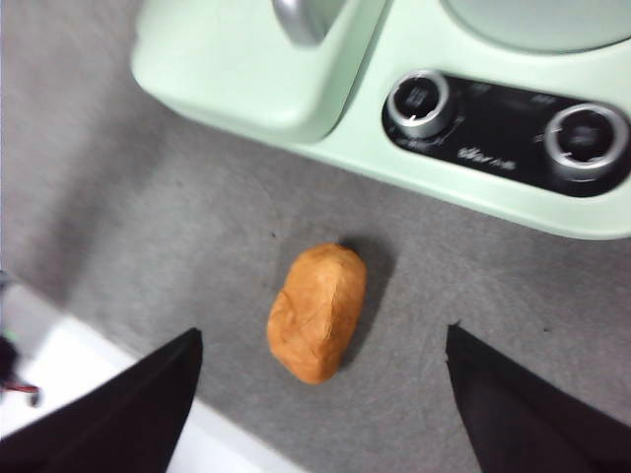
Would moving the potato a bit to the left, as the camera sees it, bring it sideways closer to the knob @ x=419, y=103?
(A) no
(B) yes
(A)

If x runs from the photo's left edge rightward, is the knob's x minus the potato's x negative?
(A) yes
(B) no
(B)

